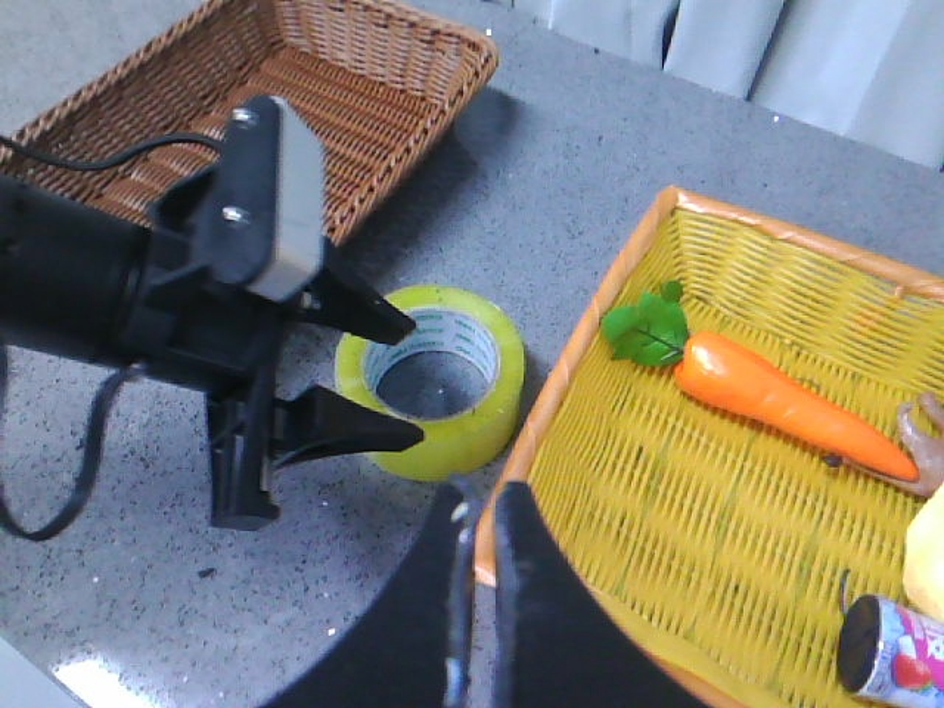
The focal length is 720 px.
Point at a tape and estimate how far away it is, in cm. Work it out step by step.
Location: (457, 323)
Edge pixels: (394, 292), (480, 467)
Apparent size = sqrt((480 - 394)**2 + (467 - 292)**2) = 195 px
Real size ~ 11.8 cm
Depth = focal length * real size / apparent size = 720 * 11.8 / 195 = 43.6 cm
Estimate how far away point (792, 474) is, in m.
0.420
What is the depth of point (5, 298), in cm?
22.7
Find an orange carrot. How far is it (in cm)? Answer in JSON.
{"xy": [719, 372], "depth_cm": 41.7}
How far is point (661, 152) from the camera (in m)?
0.581
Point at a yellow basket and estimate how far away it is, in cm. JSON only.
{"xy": [713, 531], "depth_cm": 40.1}
